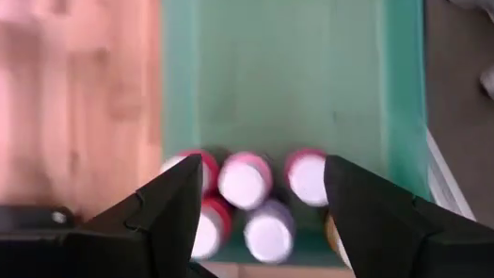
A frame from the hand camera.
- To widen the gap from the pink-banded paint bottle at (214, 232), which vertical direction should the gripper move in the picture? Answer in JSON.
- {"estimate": "up"}
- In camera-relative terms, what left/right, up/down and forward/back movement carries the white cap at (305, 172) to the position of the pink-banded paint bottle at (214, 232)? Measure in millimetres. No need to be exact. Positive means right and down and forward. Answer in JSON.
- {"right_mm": -56, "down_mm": 37, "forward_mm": 1}
